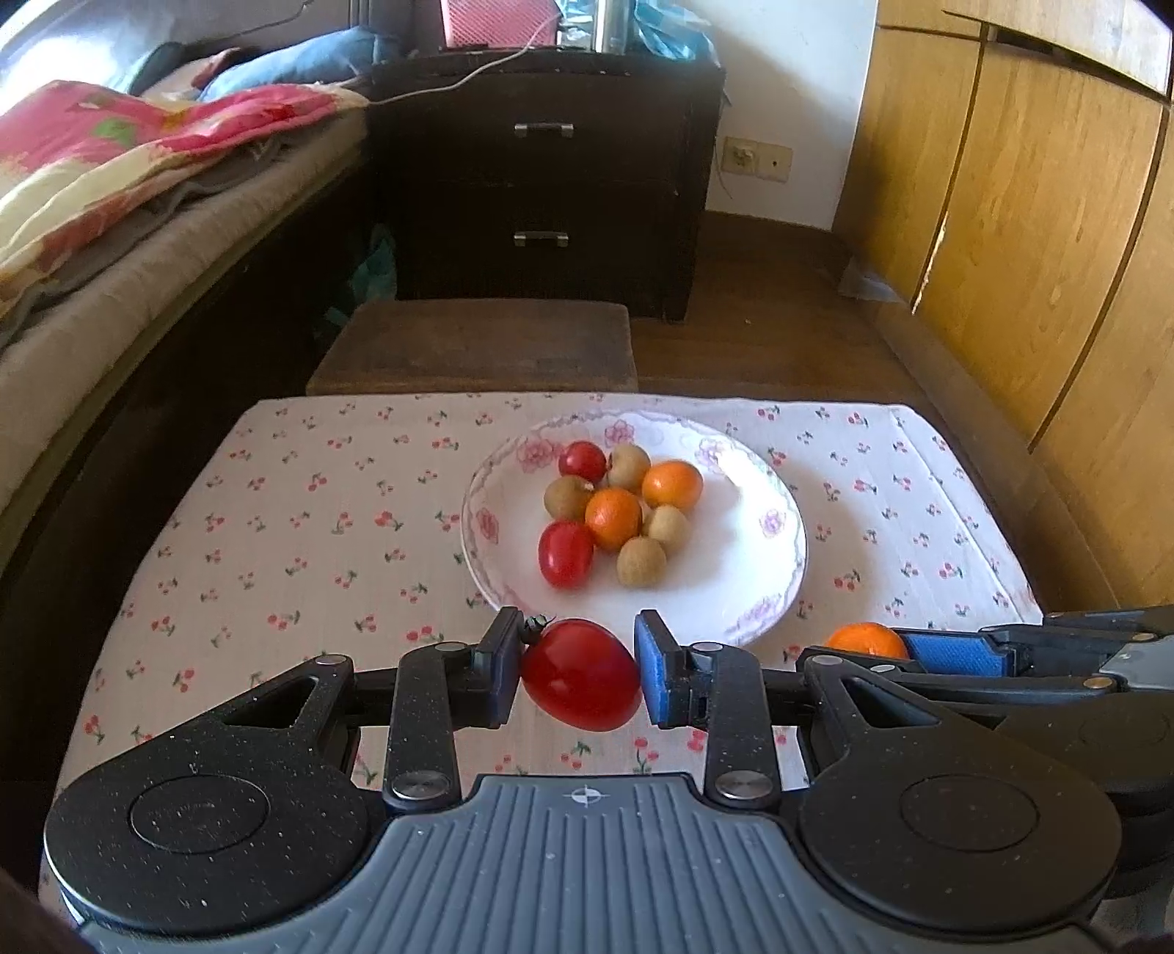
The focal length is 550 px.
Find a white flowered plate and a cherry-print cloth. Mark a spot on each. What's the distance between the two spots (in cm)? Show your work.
White flowered plate: at (735, 577), depth: about 29.5 cm
Cherry-print cloth: at (315, 538), depth: about 30.7 cm
Difference across the image: about 24.9 cm
Depth difference = 30.7 - 29.5 = 1.2 cm
Total distance = sqrt(difference across the image^2 + depth difference^2) = sqrt(24.9^2 + 1.2^2) = 24.9 cm
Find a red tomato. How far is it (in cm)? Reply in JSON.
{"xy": [580, 674], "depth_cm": 13.3}
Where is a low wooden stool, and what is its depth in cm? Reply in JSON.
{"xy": [446, 343], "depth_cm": 46.6}
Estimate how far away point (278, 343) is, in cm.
52.7
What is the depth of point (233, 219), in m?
0.397
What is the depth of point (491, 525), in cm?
29.9
